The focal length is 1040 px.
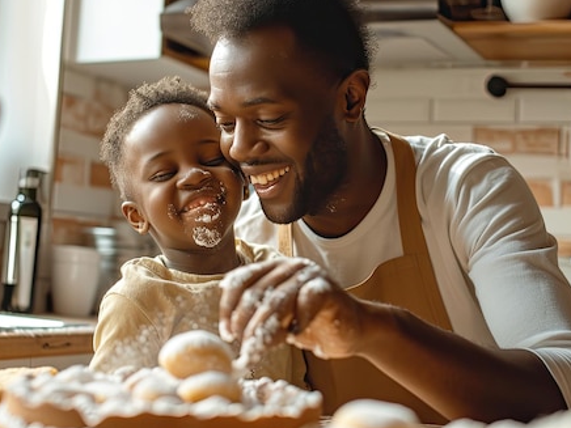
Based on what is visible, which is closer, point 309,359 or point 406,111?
point 309,359

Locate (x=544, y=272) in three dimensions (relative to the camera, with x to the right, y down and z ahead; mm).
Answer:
(328, 75, 1318)

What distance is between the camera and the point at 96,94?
2.89 m

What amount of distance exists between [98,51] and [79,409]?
84.7 inches

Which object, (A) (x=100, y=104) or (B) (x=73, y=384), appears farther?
(A) (x=100, y=104)

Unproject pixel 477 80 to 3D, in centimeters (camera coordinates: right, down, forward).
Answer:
(52, -36, 283)

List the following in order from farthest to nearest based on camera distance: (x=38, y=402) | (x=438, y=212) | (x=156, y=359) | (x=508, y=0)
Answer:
(x=508, y=0) > (x=438, y=212) > (x=156, y=359) > (x=38, y=402)

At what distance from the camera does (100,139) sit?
2874 mm

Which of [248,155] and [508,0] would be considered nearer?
[248,155]

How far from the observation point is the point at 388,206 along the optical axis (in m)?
1.55

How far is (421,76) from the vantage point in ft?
9.50

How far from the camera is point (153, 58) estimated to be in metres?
2.65

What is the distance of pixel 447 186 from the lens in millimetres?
1502

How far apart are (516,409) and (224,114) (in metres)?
0.54

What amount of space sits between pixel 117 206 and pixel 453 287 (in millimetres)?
1635

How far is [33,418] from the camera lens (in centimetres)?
66

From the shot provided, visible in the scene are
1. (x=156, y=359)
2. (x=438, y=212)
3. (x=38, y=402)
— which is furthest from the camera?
(x=438, y=212)

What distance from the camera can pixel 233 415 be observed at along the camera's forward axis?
65 centimetres

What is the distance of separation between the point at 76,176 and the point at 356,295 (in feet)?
4.77

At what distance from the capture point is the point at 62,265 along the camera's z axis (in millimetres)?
2633

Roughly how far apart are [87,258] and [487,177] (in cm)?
142

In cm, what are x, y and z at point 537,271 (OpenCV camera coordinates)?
(32, 7, 132)

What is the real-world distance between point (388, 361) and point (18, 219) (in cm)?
164
